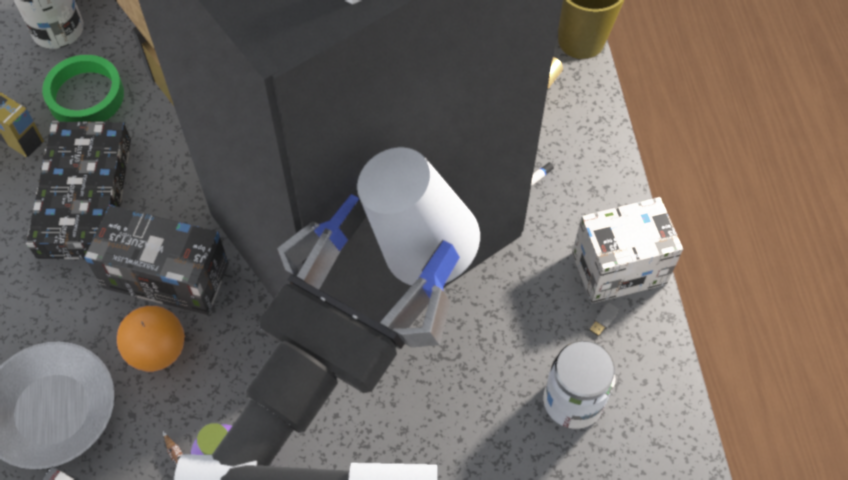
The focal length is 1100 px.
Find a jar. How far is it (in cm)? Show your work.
Pixel: (579, 384)
Edges: (549, 374), (609, 394)
Size in the image = √((609 − 549)² + (394 − 374)²) = 63 px
Real size ≈ 6.3 cm
Depth = focal length × real size / size in the image = 1100 × 6.3 / 63 = 110.0 cm
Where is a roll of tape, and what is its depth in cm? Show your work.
Pixel: (75, 69)
Edges: (42, 88), (123, 88)
Size in the image = 123 − 42 = 81 px
Real size ≈ 10.0 cm
Depth = focal length × real size / size in the image = 1100 × 10.0 / 81 = 135.8 cm
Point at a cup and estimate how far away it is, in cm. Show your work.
Pixel: (414, 213)
Edges: (376, 236), (456, 196)
Size in the image = √((456 − 376)² + (236 − 196)²) = 89 px
Real size ≈ 7.3 cm
Depth = focal length × real size / size in the image = 1100 × 7.3 / 89 = 90.2 cm
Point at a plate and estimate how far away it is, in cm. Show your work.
Pixel: (52, 404)
Edges: (56, 465), (57, 342)
Size in the image = √((57 − 56)² + (465 − 342)²) = 123 px
Real size ≈ 13.8 cm
Depth = focal length × real size / size in the image = 1100 × 13.8 / 123 = 123.4 cm
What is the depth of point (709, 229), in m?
2.363
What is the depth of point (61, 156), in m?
1.295
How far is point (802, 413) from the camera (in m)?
2.165
